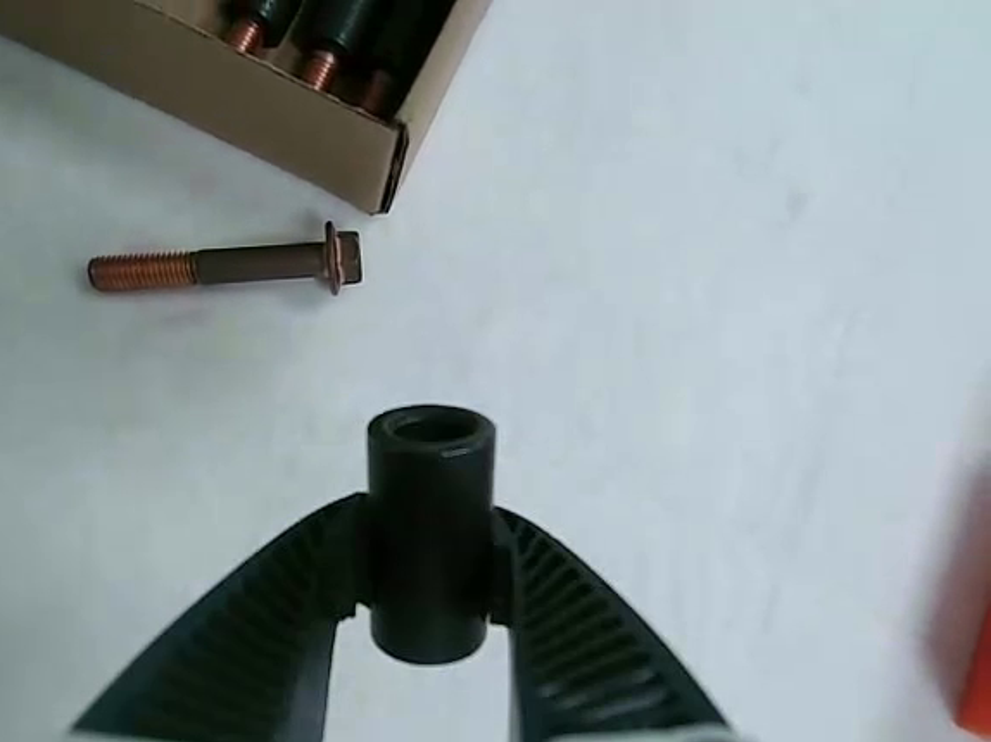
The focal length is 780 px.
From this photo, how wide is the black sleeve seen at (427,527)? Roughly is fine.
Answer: Approximately 24 millimeters.
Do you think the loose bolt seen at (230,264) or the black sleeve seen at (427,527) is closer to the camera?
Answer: Pretty sure it's the black sleeve.
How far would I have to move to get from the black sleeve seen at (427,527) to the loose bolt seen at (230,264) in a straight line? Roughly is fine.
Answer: My estimate is 126 millimeters.
